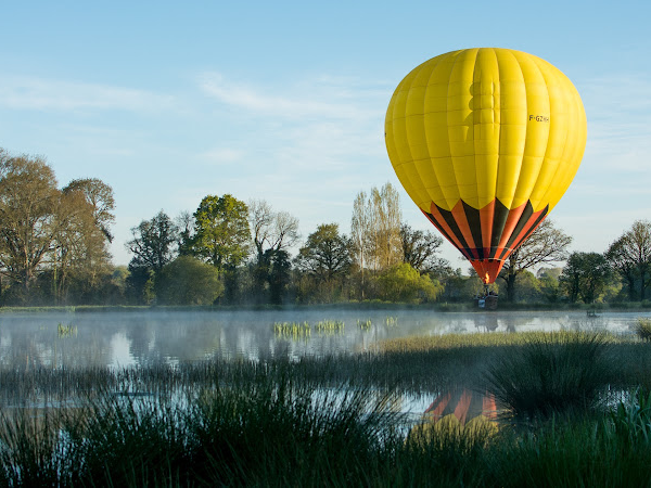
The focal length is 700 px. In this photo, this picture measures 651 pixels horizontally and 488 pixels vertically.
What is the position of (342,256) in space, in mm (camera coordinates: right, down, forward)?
(1234, 904, 51064)

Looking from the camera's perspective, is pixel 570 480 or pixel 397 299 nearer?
pixel 570 480

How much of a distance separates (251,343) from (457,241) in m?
6.45

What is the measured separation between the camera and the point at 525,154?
17.5 meters

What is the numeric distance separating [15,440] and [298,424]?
1725 millimetres

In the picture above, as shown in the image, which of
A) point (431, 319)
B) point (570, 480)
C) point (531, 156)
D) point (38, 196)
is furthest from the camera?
point (38, 196)

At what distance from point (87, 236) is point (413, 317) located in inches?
788

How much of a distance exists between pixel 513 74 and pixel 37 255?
109 ft

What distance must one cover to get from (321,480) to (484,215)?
15.2 meters

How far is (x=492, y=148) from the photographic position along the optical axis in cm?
1739

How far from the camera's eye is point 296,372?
5.79 m

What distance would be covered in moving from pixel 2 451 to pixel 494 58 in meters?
16.3

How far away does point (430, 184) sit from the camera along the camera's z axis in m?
18.5

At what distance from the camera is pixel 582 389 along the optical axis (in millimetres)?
7873

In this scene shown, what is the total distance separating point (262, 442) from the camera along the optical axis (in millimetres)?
4400

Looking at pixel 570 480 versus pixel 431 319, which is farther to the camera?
pixel 431 319

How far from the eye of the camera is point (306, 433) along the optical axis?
4594mm

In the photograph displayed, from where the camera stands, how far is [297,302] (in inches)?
1818

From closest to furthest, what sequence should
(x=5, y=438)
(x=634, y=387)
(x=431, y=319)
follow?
1. (x=5, y=438)
2. (x=634, y=387)
3. (x=431, y=319)

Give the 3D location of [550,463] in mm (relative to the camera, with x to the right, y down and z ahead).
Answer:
(1184, 1156, 3651)

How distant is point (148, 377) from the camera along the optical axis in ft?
37.0

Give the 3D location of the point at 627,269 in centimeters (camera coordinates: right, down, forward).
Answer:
(2066, 174, 4722)

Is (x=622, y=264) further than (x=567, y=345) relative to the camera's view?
Yes
